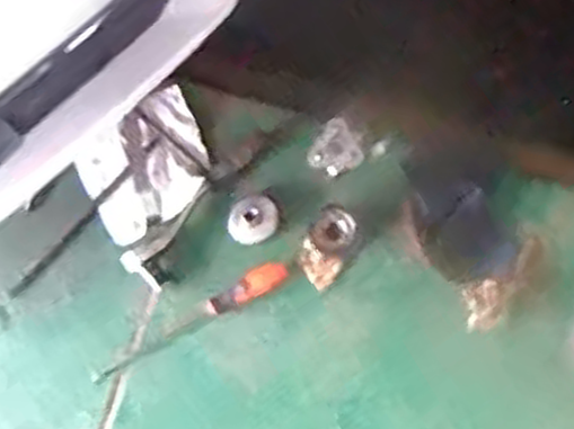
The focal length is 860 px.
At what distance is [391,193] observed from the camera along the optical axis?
117.6cm

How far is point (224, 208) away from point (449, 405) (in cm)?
39.5

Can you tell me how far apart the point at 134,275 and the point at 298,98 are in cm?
32.5

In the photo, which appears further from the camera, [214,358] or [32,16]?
[214,358]

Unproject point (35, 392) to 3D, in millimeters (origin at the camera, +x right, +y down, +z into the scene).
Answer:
(-311, 220, 1219)

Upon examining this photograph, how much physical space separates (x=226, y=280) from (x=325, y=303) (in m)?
0.134

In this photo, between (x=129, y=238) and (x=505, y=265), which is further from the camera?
(x=129, y=238)

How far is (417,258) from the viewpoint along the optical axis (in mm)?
1175

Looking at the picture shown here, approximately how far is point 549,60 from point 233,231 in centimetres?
49.8

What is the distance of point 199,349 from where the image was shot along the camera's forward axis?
120.1cm

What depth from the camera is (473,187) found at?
1.162 metres

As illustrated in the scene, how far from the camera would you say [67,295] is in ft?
4.064

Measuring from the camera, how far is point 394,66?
121.0 cm

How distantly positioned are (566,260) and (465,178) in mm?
179

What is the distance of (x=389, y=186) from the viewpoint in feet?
3.858

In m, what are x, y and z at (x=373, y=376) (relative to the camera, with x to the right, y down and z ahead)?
(0.117, 0.210, 1.159)

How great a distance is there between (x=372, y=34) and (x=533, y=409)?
58.3cm

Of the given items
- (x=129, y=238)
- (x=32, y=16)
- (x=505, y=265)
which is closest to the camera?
(x=32, y=16)

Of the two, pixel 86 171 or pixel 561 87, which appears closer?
pixel 561 87

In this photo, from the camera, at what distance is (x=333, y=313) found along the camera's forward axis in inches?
46.10

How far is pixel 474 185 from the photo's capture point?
3.818ft

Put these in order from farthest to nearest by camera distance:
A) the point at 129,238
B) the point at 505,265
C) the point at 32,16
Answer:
the point at 129,238 → the point at 505,265 → the point at 32,16

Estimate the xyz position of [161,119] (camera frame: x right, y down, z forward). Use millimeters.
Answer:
(-172, -136, 1256)
